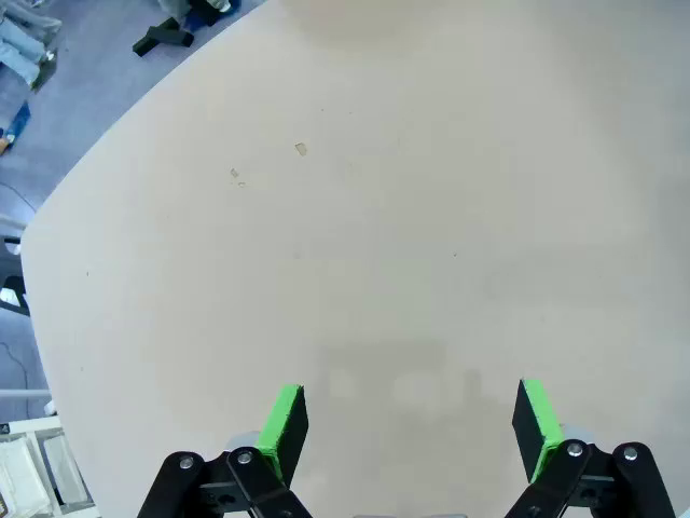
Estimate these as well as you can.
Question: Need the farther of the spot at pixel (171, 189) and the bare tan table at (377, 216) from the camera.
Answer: spot at pixel (171, 189)

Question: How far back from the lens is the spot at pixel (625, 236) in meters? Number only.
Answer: 0.207

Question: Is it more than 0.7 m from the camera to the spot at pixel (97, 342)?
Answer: no

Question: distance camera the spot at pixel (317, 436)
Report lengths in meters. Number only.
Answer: 0.242

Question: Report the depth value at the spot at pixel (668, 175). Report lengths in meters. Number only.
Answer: 0.201

